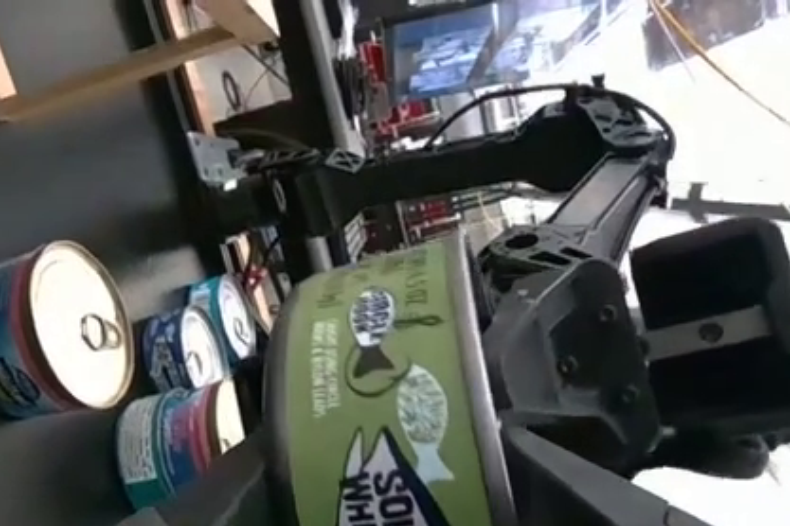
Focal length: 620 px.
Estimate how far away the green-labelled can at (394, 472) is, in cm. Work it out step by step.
True size ≈ 3.3 cm
Opposite edges: (277, 493), (501, 454)
Apparent size = sqrt((501 - 277)^2 + (493 - 454)^2) = 227 px
Distance = focal length * true size / apparent size = 620 * 3.3 / 227 = 9.0 cm
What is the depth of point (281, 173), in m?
0.609
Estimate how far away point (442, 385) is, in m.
0.089
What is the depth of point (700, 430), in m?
0.184
